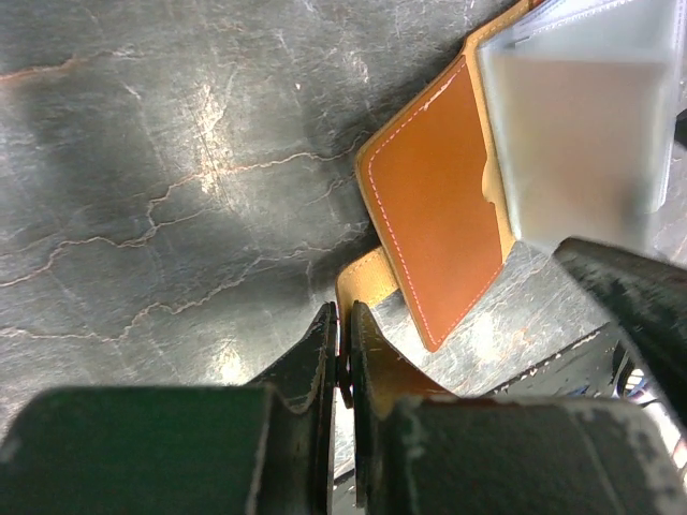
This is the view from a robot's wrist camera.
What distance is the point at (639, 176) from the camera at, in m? 0.140 m
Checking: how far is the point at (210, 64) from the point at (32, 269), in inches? 2.6 in
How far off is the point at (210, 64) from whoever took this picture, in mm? 103 mm
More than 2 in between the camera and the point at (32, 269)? Yes
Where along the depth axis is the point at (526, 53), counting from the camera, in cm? 14.1 cm
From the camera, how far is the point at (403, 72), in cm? 13.7 cm
